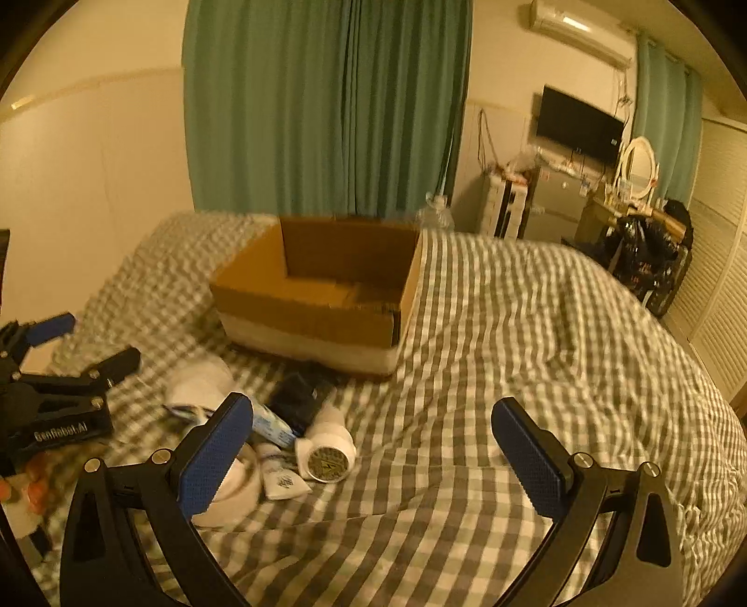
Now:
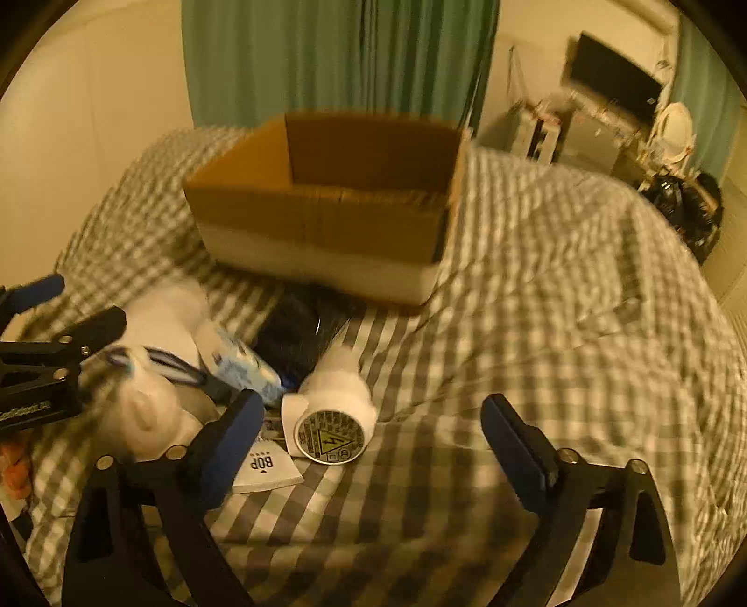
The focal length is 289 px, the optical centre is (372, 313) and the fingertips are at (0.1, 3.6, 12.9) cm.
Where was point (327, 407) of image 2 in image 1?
[324, 445]
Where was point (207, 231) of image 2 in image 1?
[228, 320]
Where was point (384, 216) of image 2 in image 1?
[356, 319]
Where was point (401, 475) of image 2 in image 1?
[372, 483]
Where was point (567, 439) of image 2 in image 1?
[488, 457]
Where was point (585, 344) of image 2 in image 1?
[511, 392]
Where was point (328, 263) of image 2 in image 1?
[319, 347]
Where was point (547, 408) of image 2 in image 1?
[474, 438]
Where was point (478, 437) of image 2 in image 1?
[422, 458]
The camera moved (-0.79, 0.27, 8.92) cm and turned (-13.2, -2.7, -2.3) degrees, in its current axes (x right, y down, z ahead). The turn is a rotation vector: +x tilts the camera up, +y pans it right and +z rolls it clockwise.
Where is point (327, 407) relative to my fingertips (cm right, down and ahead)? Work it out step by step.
Same point in image 1: (324, 445)
Lens distortion: too large to triangulate
Depth by eye ≈ 14.3 cm
Right of the camera ≈ -2.4 cm
Down from the camera ≈ 4.9 cm
From the fingertips = (right, down, depth) - fingertips = (-2.4, 4.9, 14.3) - (0.1, 3.6, 12.9) = (-2.5, 1.3, 1.4) cm
Between the fingers? maybe
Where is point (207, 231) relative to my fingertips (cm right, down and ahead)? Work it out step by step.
Same point in image 1: (228, 320)
Lens distortion: too large to triangulate
Depth by eye ≈ 21.7 cm
Right of the camera ≈ -14.6 cm
Down from the camera ≈ -7.2 cm
From the fingertips = (right, down, depth) - fingertips = (-14.6, -7.2, 21.7) - (0.1, 3.6, 12.9) = (-14.7, -10.8, 8.8) cm
Between the fingers? no
